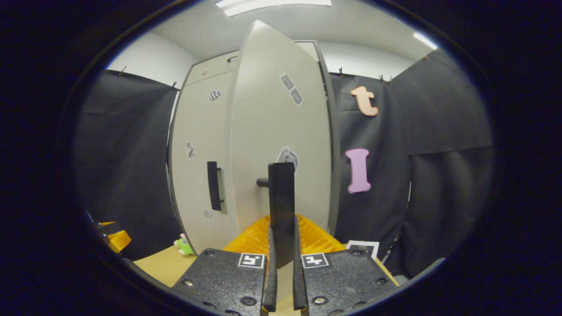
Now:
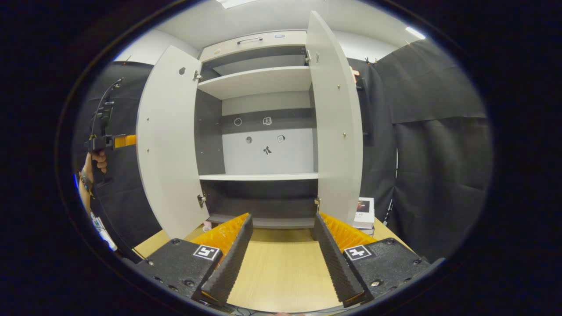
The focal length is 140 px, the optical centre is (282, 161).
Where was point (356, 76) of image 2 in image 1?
[370, 99]
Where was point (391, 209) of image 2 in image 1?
[397, 240]
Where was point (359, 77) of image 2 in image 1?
[374, 99]
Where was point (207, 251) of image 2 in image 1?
on the gripper
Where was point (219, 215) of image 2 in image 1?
hidden
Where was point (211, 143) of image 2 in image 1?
hidden
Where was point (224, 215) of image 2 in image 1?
hidden
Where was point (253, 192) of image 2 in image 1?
hidden
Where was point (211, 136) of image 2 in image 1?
hidden
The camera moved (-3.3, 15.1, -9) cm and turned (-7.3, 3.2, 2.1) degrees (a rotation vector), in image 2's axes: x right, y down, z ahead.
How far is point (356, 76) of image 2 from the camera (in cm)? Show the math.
In image 1: (370, 99)
Lens distortion: too large to triangulate
Depth ≈ 79.6 cm
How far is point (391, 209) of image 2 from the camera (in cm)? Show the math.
In image 1: (397, 240)
Lens distortion: too large to triangulate
Depth ≈ 86.2 cm
